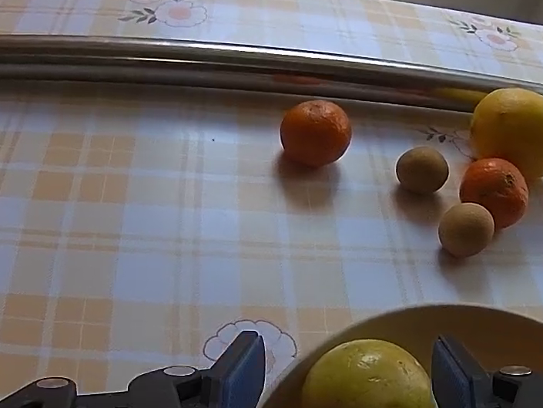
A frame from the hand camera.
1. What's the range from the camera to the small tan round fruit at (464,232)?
~28.5 cm.
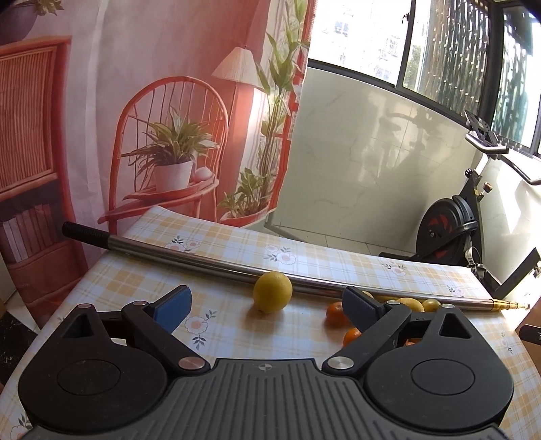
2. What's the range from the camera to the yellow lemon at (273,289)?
~34.3 cm.
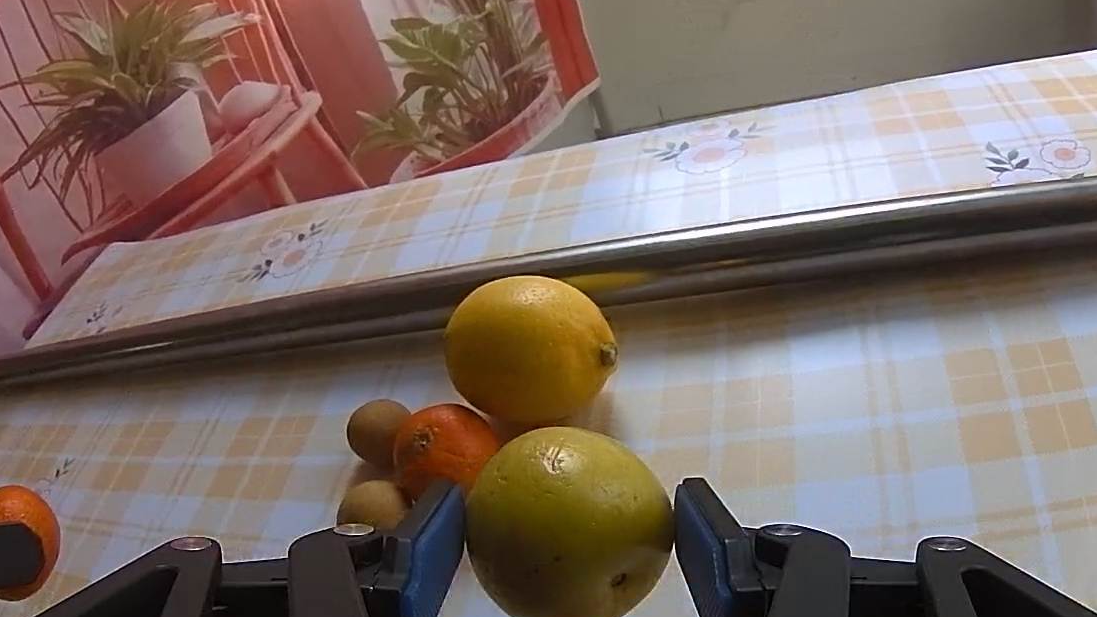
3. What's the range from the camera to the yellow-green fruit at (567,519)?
~13.1 cm.
